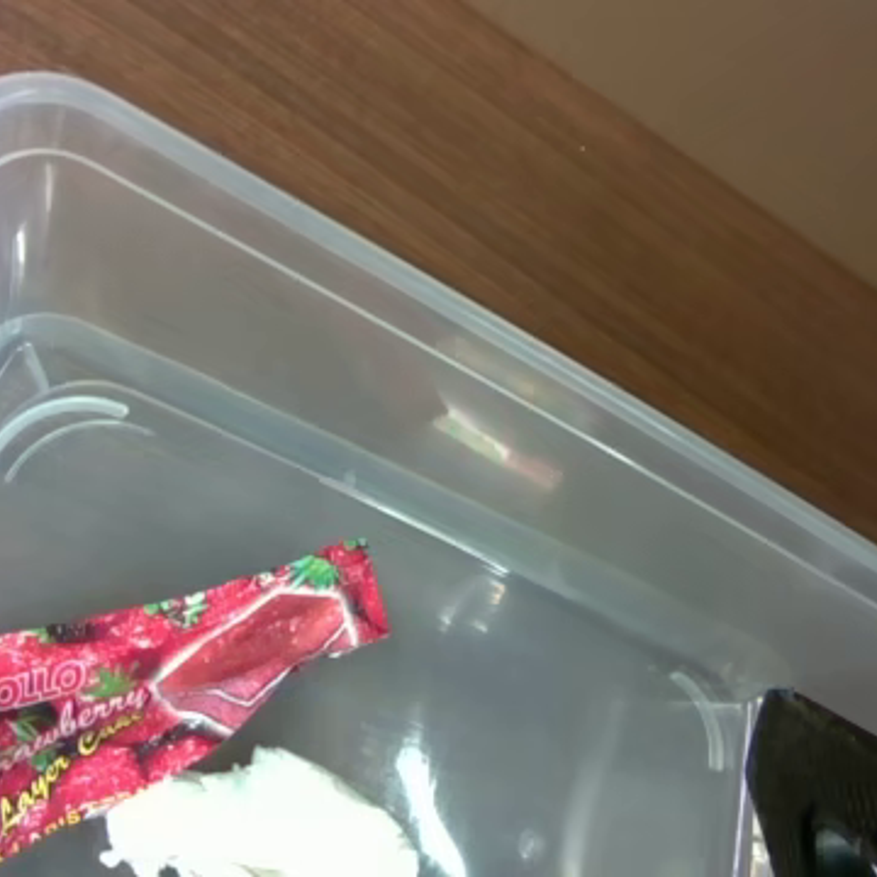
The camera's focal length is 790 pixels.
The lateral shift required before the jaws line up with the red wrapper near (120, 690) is 60 mm to the left.
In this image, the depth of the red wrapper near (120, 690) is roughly 188 mm.
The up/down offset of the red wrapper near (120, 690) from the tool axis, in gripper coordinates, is 62 mm down.
